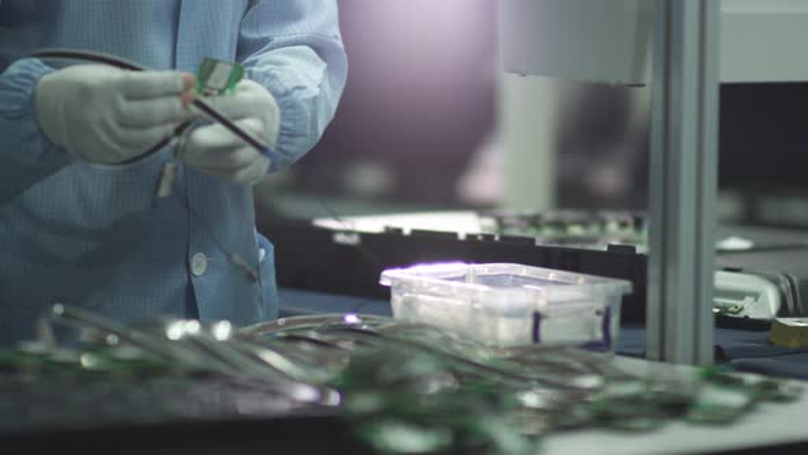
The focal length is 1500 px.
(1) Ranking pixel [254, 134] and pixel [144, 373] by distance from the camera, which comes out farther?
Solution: My answer is pixel [254, 134].
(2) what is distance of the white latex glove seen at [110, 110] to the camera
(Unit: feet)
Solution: I'd estimate 4.9 ft.
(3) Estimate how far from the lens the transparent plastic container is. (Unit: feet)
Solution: Looks like 4.9 ft.
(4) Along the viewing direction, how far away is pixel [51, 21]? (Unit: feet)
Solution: 6.2 ft from the camera.
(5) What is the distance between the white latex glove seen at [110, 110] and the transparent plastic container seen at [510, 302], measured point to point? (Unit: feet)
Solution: ~1.4 ft
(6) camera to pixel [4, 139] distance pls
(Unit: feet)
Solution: It's roughly 5.7 ft from the lens.
